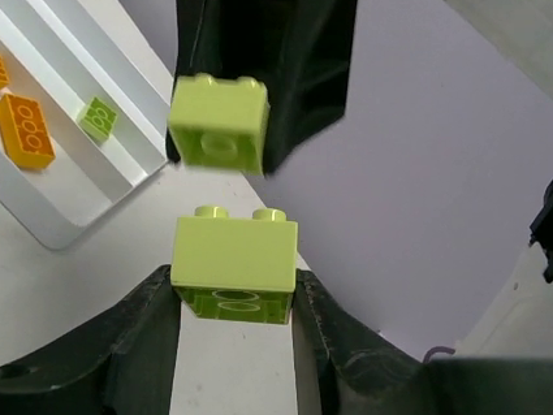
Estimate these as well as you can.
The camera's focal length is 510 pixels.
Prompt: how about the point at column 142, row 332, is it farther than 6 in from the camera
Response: No.

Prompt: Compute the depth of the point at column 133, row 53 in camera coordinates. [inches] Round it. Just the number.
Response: 27

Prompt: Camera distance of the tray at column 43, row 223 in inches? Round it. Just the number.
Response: 16

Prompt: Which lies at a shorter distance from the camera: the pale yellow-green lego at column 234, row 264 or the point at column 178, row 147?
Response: pale yellow-green lego at column 234, row 264

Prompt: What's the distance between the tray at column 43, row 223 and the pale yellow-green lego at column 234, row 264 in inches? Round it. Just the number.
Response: 13

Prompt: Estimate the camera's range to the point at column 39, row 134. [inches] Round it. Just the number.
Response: 17

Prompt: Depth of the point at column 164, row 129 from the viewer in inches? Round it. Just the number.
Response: 25

